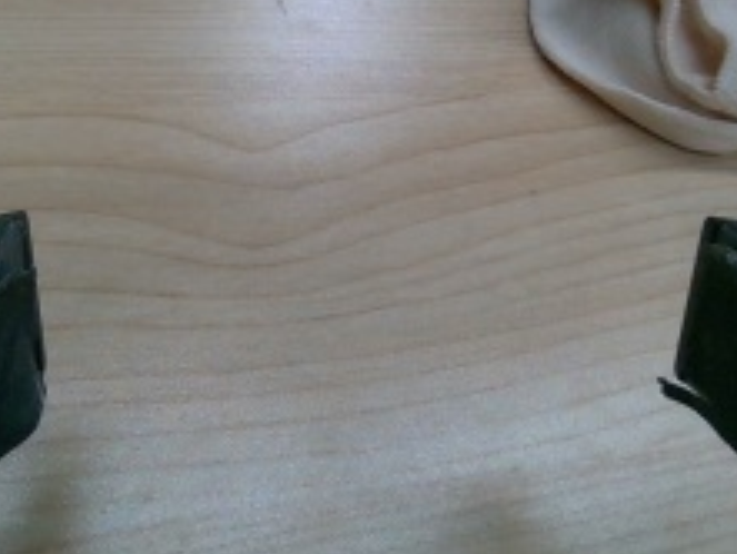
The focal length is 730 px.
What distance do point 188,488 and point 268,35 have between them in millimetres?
110

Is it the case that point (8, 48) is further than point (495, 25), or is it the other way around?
point (495, 25)

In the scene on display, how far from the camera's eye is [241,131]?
0.496 feet

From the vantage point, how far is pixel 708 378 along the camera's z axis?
0.093 metres

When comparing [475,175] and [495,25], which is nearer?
[475,175]

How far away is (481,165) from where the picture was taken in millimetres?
160

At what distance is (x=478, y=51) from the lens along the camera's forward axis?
0.183 meters

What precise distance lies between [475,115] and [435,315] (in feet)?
0.187

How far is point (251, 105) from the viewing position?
0.157m

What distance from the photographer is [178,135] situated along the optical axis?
0.483 ft

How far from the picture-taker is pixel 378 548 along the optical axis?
11.0 centimetres

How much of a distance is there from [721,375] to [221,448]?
7.0cm

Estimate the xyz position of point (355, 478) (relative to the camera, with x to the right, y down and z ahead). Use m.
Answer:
(-0.002, 0.031, 0.115)

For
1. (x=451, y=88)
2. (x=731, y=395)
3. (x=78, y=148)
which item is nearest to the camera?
(x=731, y=395)

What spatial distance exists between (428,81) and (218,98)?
0.166 ft

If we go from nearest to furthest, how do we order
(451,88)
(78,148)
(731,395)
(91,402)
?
(731,395)
(91,402)
(78,148)
(451,88)

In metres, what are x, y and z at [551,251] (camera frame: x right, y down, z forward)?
(0.036, -0.005, 0.150)

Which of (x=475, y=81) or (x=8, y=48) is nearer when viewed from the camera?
(x=8, y=48)

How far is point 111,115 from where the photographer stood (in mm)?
146

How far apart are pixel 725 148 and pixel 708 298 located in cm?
9.8

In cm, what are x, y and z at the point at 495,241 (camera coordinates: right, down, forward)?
(2.5, -0.7, 14.9)

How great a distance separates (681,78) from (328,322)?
0.326ft

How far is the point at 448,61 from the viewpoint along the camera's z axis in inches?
7.02
